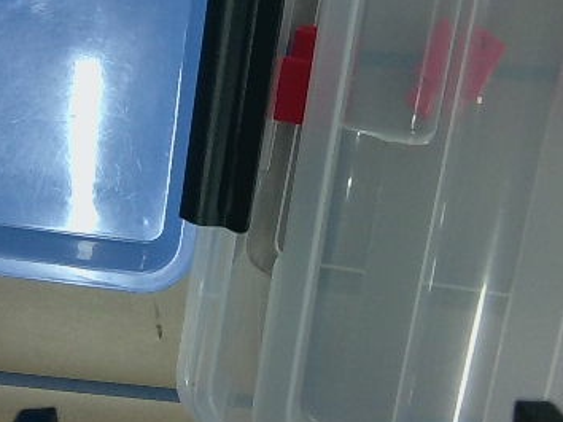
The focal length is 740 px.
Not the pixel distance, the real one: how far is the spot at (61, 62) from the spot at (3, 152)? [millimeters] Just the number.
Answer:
68
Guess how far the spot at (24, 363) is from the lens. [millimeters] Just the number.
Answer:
493
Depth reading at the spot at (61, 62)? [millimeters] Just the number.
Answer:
444
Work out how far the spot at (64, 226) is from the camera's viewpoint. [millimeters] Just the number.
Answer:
470
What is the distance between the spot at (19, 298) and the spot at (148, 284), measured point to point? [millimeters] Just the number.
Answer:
95
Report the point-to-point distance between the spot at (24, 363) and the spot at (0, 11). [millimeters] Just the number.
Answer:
232
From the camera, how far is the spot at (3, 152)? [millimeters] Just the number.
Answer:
456
